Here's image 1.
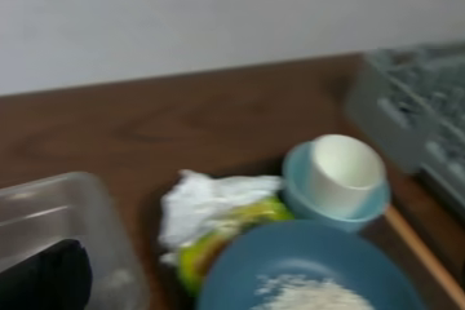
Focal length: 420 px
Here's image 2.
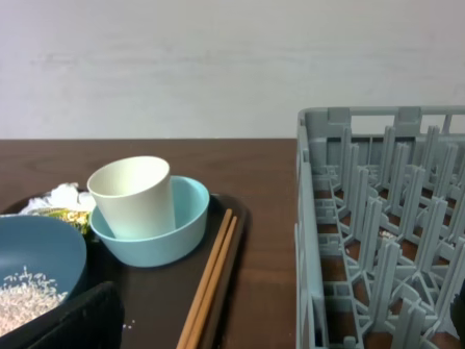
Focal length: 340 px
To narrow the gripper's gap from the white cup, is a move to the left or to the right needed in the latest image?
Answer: left
